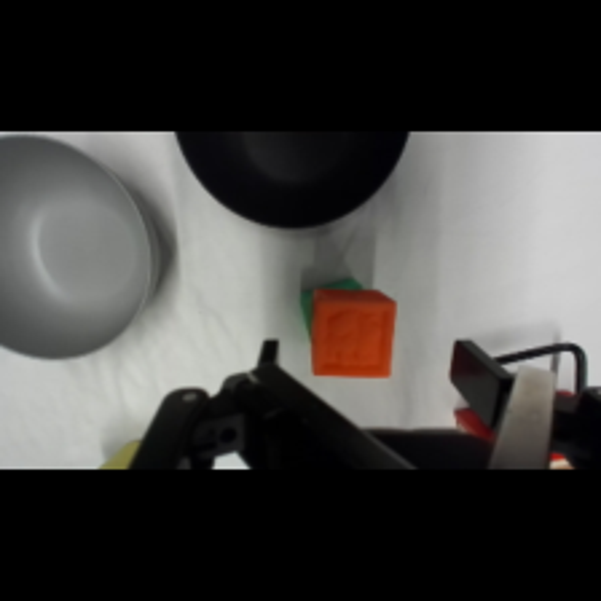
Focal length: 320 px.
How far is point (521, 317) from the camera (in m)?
0.320
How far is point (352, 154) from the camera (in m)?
0.284
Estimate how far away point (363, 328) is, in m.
0.222
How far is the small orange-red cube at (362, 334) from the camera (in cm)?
21.7
